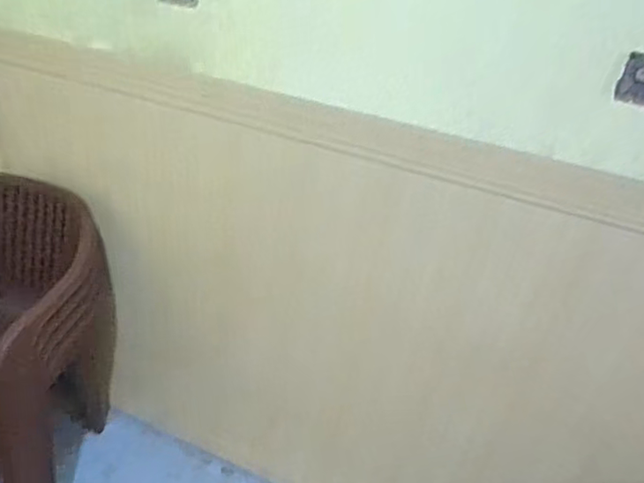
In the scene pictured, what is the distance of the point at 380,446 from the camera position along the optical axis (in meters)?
1.68

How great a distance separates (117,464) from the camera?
172.0 cm

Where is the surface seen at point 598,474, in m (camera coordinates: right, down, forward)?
(0.693, 0.592, 1.467)

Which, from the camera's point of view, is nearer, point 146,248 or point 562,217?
point 562,217

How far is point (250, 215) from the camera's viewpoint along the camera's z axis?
1478 millimetres

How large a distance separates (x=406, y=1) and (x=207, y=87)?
471 millimetres

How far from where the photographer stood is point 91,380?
1807mm

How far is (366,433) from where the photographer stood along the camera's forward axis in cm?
168.7

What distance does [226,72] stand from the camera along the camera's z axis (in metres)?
1.34

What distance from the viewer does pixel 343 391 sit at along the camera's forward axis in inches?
65.42

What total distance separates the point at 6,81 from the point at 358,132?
1.02 meters

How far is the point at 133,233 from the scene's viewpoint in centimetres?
163.1

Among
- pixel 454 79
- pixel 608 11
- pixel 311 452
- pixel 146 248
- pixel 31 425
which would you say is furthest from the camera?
pixel 311 452

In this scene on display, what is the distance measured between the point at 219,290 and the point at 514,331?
2.627ft

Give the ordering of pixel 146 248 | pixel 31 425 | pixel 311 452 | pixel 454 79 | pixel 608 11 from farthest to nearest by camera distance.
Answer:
pixel 311 452, pixel 146 248, pixel 31 425, pixel 454 79, pixel 608 11

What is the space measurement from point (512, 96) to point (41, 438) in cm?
131.2

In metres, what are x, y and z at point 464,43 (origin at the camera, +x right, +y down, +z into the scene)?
(0.252, -0.349, 1.156)

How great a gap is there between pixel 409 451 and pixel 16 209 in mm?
1339

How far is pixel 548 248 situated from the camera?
1.25 metres

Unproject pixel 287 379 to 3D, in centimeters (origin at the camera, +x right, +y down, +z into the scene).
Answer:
(-11.0, 42.7, 175.0)

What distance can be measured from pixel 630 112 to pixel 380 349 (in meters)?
0.77

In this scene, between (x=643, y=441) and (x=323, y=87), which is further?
(x=643, y=441)
